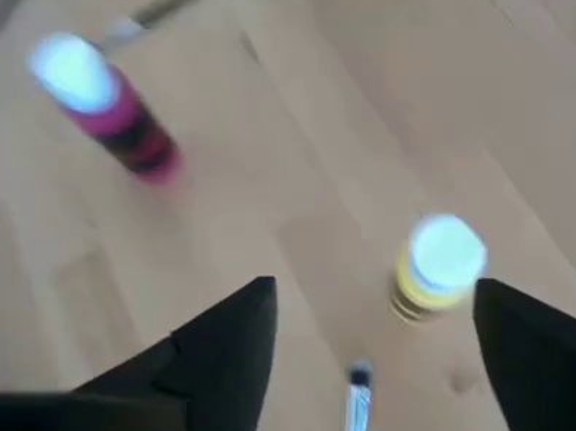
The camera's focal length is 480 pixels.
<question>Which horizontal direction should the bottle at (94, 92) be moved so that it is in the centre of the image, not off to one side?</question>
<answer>Right.</answer>
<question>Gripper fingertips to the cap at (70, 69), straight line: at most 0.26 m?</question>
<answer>Yes.</answer>
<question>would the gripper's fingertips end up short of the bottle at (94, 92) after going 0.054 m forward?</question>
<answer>Yes.</answer>
